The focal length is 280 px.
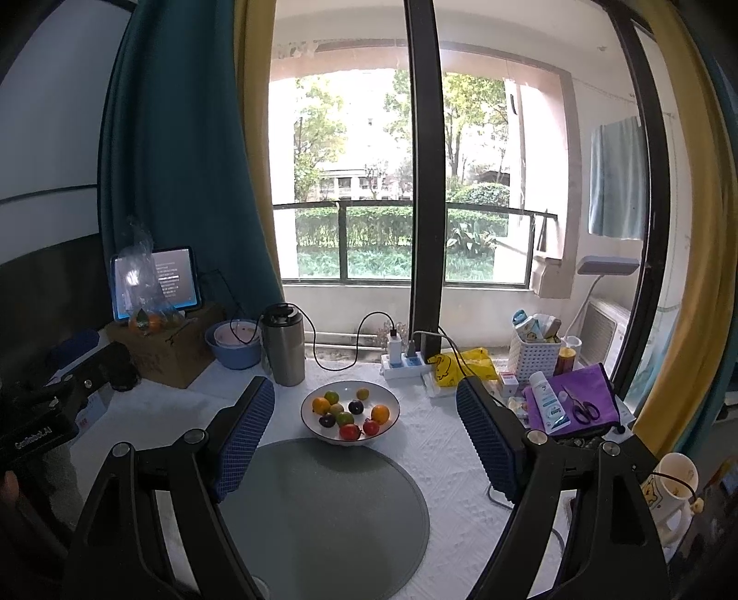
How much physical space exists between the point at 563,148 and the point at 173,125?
2369mm

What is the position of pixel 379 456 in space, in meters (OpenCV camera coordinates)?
(0.025, 0.248, 0.407)

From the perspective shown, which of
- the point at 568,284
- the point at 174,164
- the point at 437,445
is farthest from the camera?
the point at 568,284

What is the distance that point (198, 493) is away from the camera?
0.053 meters

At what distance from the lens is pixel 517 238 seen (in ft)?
6.664

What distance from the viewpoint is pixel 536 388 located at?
441mm

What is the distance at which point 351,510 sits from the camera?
309 mm

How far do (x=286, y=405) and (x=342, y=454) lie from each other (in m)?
0.176

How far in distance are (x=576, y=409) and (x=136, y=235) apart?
104.6cm

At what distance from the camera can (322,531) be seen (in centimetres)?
27.4

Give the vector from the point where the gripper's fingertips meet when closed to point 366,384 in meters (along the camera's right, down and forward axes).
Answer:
(0.003, 0.132, 0.431)

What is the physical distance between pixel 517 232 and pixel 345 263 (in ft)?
4.672

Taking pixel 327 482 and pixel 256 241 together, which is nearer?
pixel 327 482

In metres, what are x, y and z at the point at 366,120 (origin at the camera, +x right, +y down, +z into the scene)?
(0.011, -1.299, 1.741)

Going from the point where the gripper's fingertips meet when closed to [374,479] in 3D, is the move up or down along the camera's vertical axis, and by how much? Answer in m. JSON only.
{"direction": "down", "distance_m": 0.227}

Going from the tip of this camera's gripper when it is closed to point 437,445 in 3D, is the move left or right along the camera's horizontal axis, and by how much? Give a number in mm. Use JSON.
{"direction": "right", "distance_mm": 121}

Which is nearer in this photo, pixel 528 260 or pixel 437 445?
pixel 437 445

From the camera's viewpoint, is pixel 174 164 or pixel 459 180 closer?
pixel 174 164

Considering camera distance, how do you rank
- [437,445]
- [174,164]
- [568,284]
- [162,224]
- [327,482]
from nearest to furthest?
[327,482]
[437,445]
[174,164]
[162,224]
[568,284]

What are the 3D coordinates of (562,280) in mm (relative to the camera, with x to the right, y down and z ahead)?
(1597, -168, 1887)

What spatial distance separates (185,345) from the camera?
542mm

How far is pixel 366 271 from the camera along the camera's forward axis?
219.7 centimetres

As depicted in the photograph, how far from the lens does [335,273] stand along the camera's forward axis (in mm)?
2223

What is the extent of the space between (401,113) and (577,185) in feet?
4.787

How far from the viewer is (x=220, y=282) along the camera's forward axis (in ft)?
2.380

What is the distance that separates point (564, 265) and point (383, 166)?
1608 mm

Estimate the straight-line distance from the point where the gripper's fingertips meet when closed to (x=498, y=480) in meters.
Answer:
0.074
